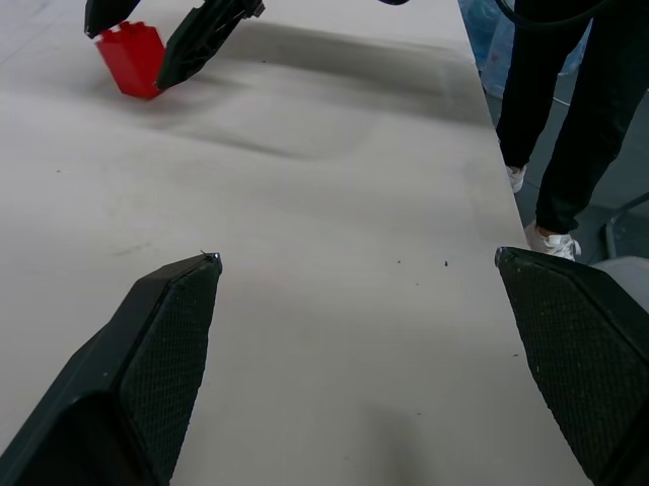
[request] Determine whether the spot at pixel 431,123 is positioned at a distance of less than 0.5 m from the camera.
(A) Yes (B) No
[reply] A
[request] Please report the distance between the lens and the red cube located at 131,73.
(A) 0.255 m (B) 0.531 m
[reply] A
